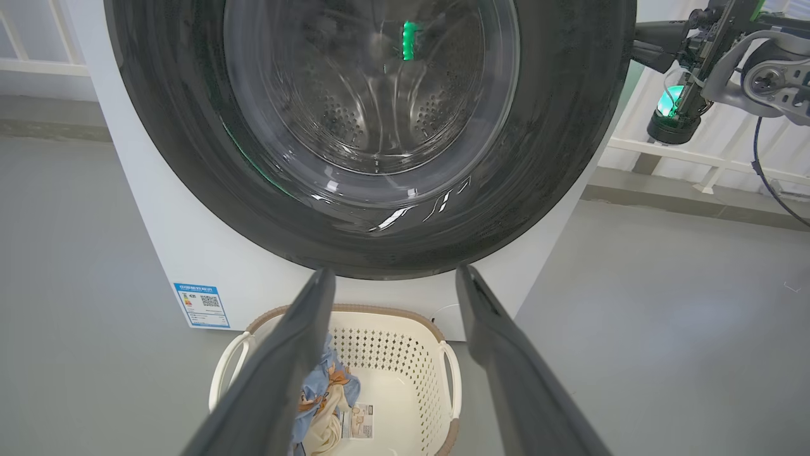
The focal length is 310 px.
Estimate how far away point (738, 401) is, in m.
0.551
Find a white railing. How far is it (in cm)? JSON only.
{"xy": [696, 162], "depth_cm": 120.4}
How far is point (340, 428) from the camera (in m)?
0.438
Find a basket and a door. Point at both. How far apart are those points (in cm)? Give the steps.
Basket: at (405, 342), depth ~ 48.9 cm
Door: at (557, 158), depth ~ 31.7 cm
Gap across the image ~ 29.7 cm
Depth gap = 48.9 - 31.7 = 17.2 cm
Straight-line distance = sqrt(gap across the image**2 + depth gap**2) = sqrt(29.7**2 + 17.2**2) = 34.3 cm
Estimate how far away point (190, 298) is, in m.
0.473
